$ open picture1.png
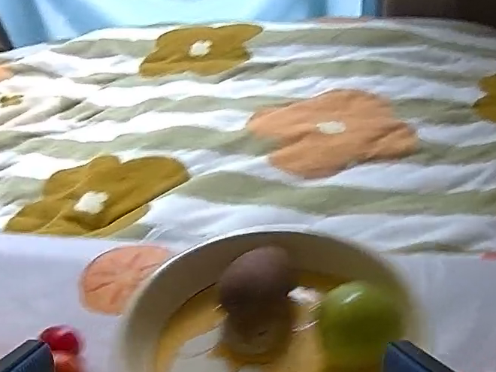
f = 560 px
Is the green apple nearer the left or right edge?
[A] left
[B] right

B

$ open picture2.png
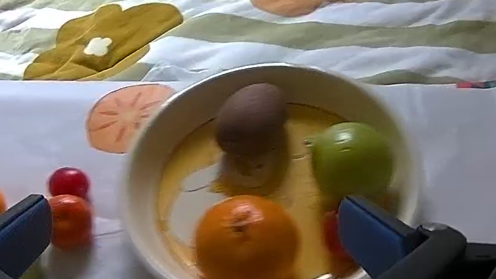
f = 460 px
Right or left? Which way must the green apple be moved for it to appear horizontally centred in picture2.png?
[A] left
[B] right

A

